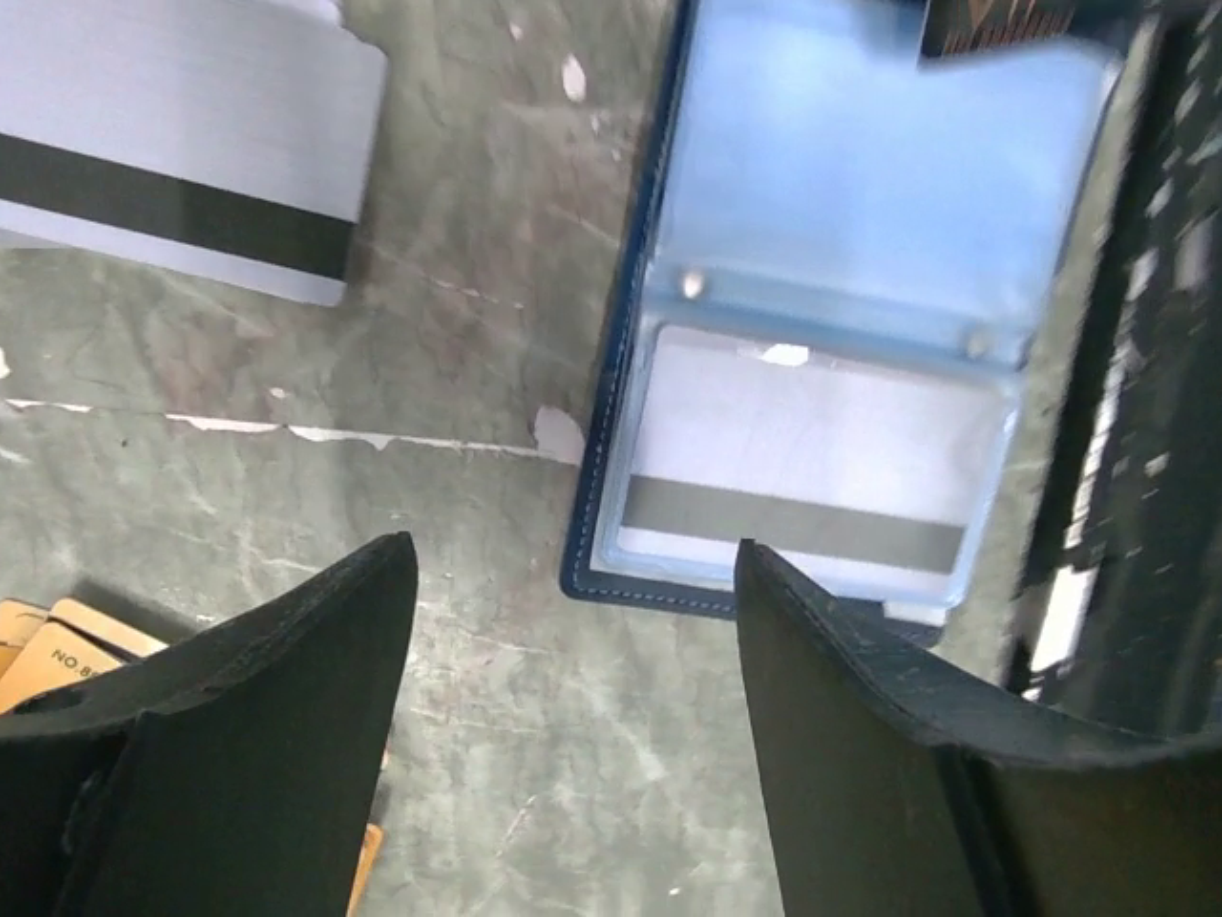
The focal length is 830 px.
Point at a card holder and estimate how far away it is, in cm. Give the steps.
Location: (860, 190)
Edges: (621, 273), (1024, 363)
Span in pixels = sqrt((1024 - 621)^2 + (363 - 273)^2) = 413 px
Actual span: about 9.9 cm
Depth = focal length * actual span / span in pixels = 830 * 9.9 / 413 = 19.9 cm
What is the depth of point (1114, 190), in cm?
19.9
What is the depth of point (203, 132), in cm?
16.7
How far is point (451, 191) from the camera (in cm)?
18.3
